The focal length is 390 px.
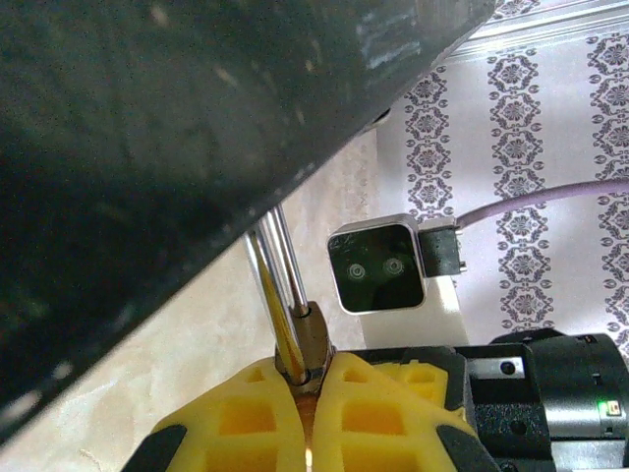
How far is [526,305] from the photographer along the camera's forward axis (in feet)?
1.889

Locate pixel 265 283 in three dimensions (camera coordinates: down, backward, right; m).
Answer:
(0.009, -0.081, -0.009)

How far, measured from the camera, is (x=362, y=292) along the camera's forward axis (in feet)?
0.618

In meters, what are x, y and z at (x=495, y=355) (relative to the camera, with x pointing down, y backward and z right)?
(0.052, -0.171, 0.084)

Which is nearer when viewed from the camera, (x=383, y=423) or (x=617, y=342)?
(x=383, y=423)

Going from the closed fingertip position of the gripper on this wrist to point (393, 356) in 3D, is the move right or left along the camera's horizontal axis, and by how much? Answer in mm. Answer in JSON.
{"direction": "right", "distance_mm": 39}

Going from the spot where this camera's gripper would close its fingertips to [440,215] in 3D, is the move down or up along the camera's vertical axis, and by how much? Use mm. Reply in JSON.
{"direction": "up", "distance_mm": 72}

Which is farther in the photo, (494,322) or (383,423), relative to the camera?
(494,322)

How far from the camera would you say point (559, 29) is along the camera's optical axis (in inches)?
22.42

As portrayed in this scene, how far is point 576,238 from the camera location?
55.7cm

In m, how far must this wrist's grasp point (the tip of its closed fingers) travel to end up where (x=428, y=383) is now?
0.067

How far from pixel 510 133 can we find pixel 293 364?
636 mm

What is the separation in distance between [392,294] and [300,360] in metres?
0.107

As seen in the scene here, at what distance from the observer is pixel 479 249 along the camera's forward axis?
1.985 ft

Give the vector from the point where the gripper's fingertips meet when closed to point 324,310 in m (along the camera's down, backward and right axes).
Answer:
(0.029, -0.249, 0.014)

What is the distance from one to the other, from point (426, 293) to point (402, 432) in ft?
0.394

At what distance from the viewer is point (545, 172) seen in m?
0.578

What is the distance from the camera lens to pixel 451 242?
0.586 feet

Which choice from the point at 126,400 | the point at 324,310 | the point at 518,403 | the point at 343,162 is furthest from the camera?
the point at 343,162

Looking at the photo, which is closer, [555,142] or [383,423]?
[383,423]

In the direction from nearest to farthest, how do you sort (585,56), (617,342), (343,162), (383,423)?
(383,423) → (343,162) → (617,342) → (585,56)

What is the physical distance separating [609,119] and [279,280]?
2.199ft

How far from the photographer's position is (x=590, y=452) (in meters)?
0.156

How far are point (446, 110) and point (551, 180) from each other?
0.640 ft

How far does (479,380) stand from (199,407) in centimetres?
14.6

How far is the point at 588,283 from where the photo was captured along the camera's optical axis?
548 mm

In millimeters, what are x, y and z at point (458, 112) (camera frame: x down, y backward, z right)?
(-207, -630, 247)
